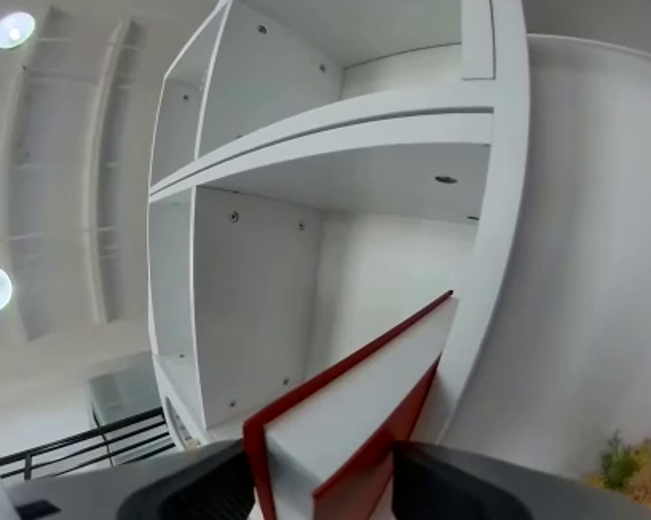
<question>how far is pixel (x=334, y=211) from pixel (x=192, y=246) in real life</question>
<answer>About 24.1 cm apart.</answer>
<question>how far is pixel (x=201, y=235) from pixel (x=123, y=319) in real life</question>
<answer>About 279.2 cm apart.</answer>
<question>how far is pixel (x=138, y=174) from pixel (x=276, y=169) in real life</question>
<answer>About 261.1 cm apart.</answer>
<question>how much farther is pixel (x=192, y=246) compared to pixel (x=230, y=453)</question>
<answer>Roughly 23.6 cm farther from the camera.</answer>
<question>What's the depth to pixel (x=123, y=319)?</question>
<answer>About 212.0 cm.</answer>
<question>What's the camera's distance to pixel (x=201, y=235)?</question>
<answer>About 29.6 cm.</answer>
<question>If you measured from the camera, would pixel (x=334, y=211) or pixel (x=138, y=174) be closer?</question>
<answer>Should be pixel (x=334, y=211).</answer>
